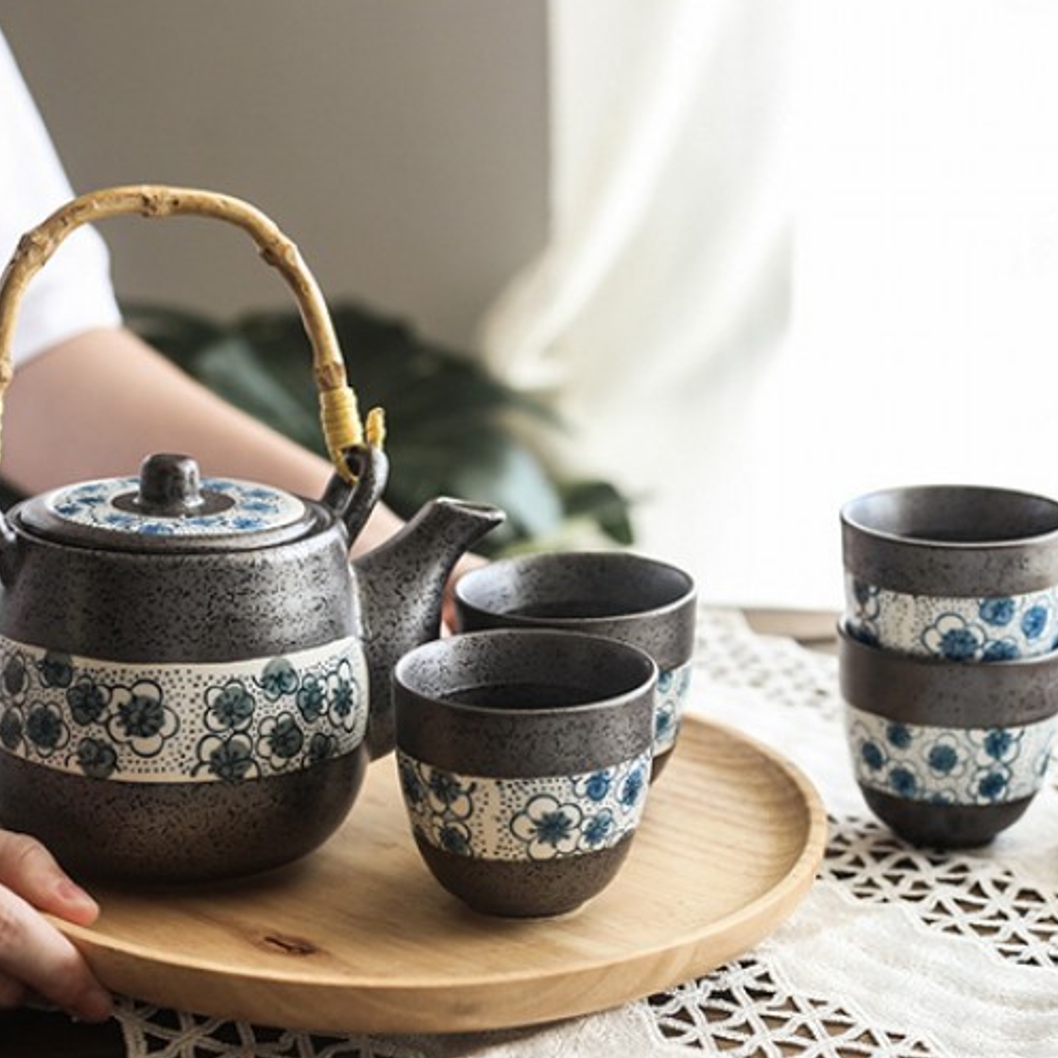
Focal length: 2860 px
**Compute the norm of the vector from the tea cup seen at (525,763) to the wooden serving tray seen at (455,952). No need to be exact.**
62 mm

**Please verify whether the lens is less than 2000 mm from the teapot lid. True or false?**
True

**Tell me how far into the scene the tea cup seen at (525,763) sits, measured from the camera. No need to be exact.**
830 mm

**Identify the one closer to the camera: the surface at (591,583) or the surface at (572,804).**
The surface at (572,804)

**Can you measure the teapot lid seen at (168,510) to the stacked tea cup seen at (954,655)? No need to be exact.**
262 mm

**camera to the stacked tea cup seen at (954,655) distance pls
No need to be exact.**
939 mm

